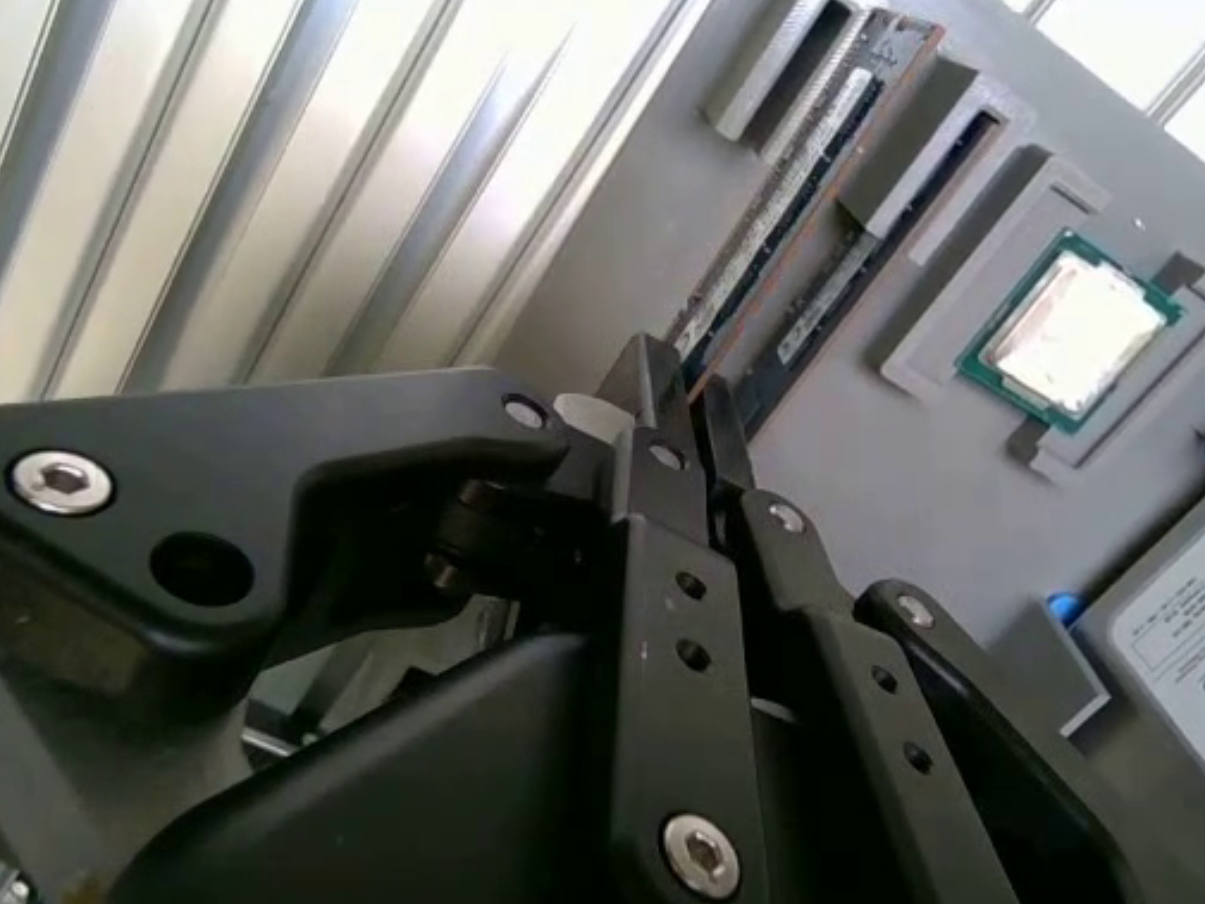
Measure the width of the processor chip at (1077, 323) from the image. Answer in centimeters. It's about 3.6 cm across.
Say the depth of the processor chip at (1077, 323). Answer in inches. 8.2 in, roughly.
